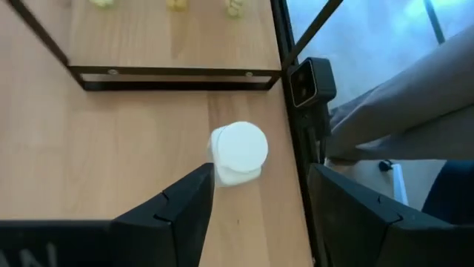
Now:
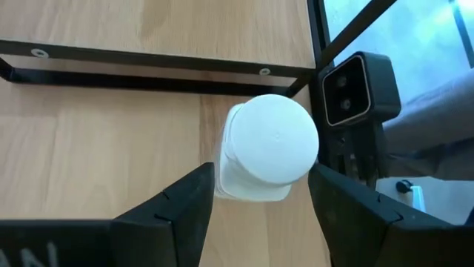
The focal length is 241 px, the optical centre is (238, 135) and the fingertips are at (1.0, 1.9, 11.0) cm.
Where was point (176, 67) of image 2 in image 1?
[194, 75]
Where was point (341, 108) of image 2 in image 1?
[302, 94]
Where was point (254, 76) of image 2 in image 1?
[243, 76]
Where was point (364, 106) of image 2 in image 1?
[313, 92]
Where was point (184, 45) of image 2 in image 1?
[198, 60]
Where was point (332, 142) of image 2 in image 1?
[299, 118]
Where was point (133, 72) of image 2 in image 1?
[166, 79]
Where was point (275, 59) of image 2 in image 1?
[255, 64]
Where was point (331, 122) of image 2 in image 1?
[296, 104]
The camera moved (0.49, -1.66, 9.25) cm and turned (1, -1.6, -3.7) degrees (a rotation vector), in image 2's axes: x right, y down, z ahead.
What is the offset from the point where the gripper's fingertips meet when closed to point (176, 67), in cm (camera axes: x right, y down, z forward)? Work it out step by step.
Same point in image 1: (194, 75)
Lens distortion: small
Without the rotation = (194, 75) rotated by (-1, 1.6, 3.7) degrees = (205, 77)
Disparity in x = 205 - 176 = 29 px
Pixels from centre = 205 - 238 = -33 px
Depth = (focal length * move right - pixels from centre * move ahead) / disparity = (241 * 0.49 - (-33) * 9.25) / 29 = (118.09 - (-305.25)) / 29 = 423.34 / 29 = 14.6 cm
Right of the camera = (x - centre x) * depth / focal length = (176 - 238) * 14.6 / 241 = -3.8 cm
Down from the camera = (y - centre y) * depth / focal length = (67 - 135) * 14.6 / 241 = -4.1 cm
Offset = (right, down, depth) - fingertips = (-3.8, -4.1, 14.6) - (1.0, 1.9, 11.0) = (-4.8, -6.0, 3.6) cm
Between the fingers? no
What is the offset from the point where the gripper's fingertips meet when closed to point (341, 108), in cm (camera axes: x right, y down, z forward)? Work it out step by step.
Same point in image 1: (302, 94)
Lens distortion: small
Without the rotation = (302, 94) rotated by (-1, 1.6, 3.7) degrees = (311, 102)
Disparity in x = 311 - 341 = -30 px
Pixels from centre = 311 - 238 = 73 px
Depth = (focal length * move right - pixels from centre * move ahead) / disparity = (241 * 0.49 - 73 * 9.25) / (-30) = (118.09 - 675.25) / (-30) = -557.16 / (-30) = 18.6 cm
Right of the camera = (x - centre x) * depth / focal length = (341 - 238) * 18.6 / 241 = 7.9 cm
Down from the camera = (y - centre y) * depth / focal length = (108 - 135) * 18.6 / 241 = -2.1 cm
Offset = (right, down, depth) - fingertips = (7.9, -2.1, 18.6) - (1.0, 1.9, 11.0) = (6.9, -4.0, 7.6) cm
Between the fingers? no
